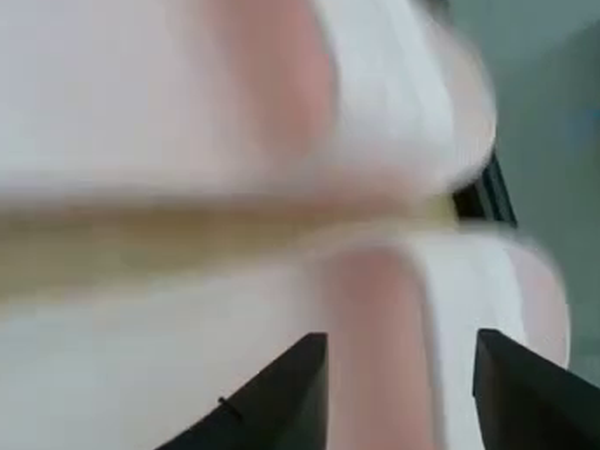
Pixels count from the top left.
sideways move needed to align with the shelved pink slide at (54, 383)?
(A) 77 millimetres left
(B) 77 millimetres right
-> (A)
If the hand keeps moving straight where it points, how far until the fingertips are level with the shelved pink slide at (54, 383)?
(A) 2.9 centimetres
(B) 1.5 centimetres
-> (B)
